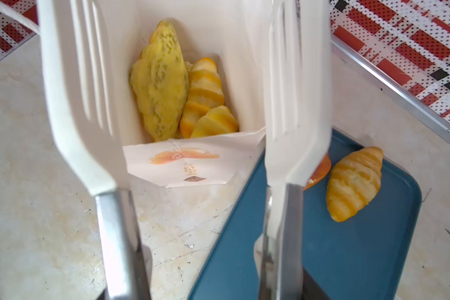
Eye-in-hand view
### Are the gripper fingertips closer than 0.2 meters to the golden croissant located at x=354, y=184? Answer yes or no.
No.

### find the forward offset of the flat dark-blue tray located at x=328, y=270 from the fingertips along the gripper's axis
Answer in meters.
0.153

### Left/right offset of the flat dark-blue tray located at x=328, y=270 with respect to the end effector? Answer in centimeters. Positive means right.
19.2

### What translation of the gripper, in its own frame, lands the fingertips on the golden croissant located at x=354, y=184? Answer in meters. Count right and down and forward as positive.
[0.230, 0.116, 0.205]

